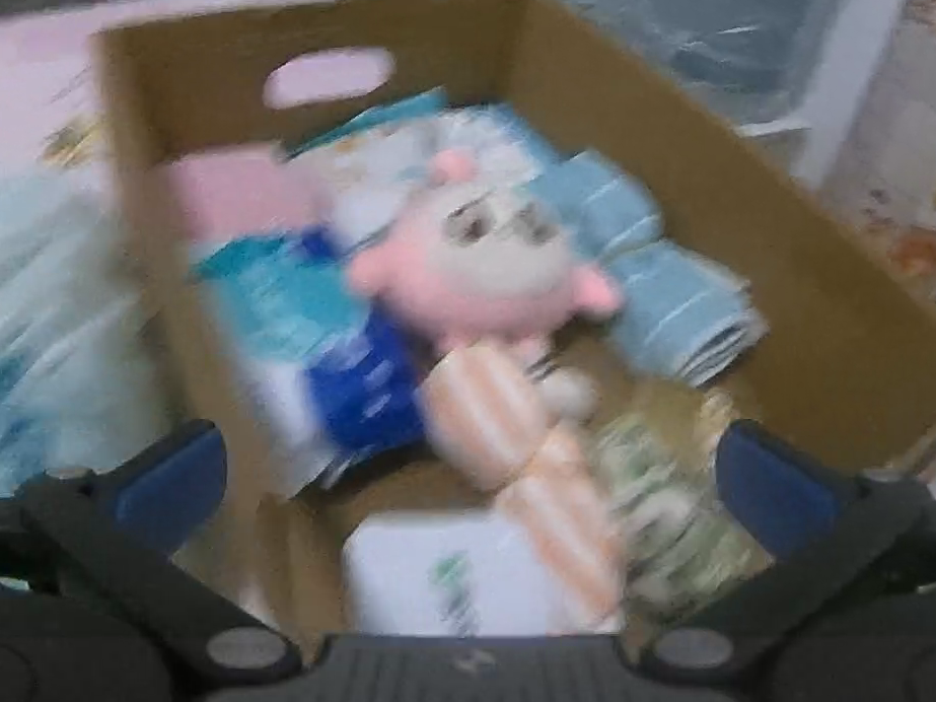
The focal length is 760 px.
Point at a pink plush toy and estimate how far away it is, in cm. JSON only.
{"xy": [486, 258], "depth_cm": 34.9}
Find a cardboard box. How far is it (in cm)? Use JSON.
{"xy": [809, 216], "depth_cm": 35.1}
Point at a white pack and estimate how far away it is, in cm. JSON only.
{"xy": [453, 573], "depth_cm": 23.5}
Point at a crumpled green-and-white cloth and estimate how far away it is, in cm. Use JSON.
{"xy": [656, 502], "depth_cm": 26.5}
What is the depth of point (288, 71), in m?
0.451
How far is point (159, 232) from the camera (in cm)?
25.9
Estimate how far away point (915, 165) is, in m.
0.680
